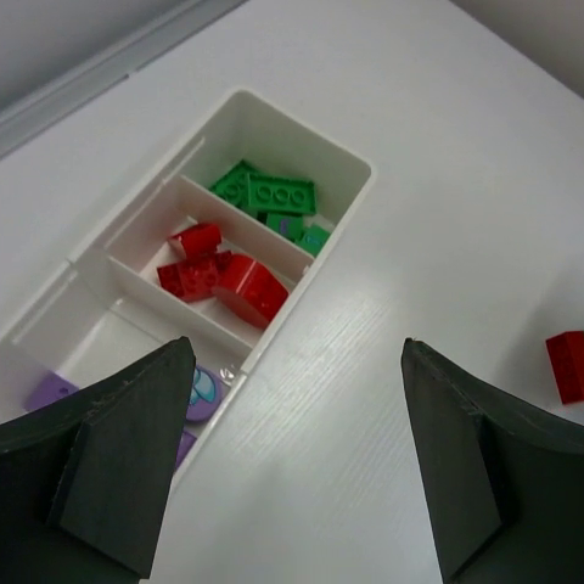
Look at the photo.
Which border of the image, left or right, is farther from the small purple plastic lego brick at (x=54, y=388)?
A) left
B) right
B
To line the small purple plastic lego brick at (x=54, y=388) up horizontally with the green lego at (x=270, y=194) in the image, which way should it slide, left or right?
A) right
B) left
A
